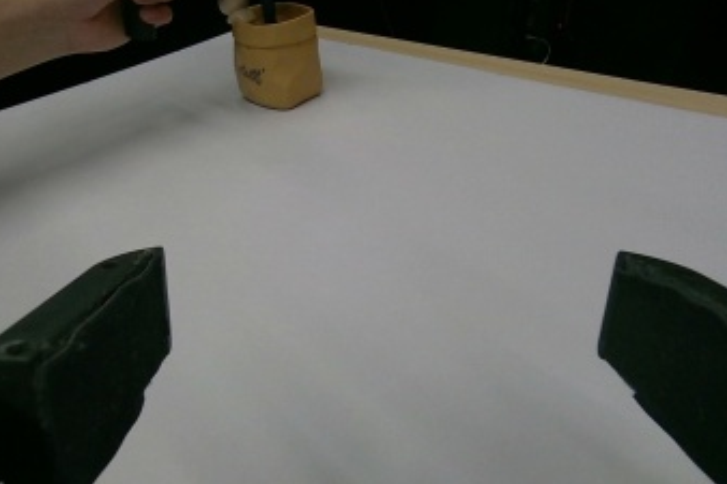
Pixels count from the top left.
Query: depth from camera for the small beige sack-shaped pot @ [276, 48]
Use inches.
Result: Approx. 16 inches
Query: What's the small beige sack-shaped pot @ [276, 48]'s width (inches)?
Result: Approx. 3 inches
